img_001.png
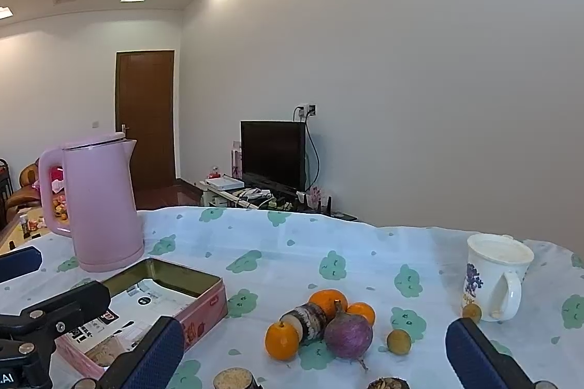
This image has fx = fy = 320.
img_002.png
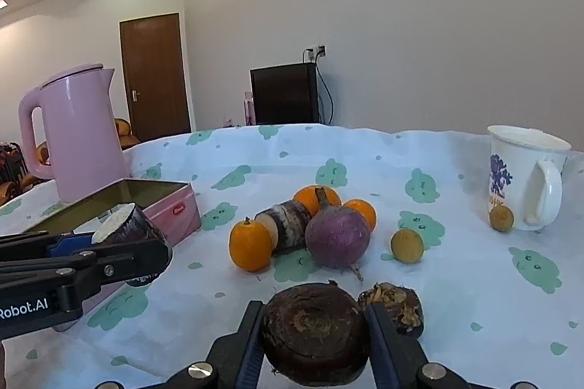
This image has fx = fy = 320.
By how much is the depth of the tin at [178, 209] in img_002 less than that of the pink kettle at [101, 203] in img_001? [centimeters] 14.4 centimetres
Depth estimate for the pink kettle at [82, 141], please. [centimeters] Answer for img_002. about 39.0 centimetres
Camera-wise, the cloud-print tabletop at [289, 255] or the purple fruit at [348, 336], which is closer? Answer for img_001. the purple fruit
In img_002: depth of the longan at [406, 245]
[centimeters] about 24.7 centimetres
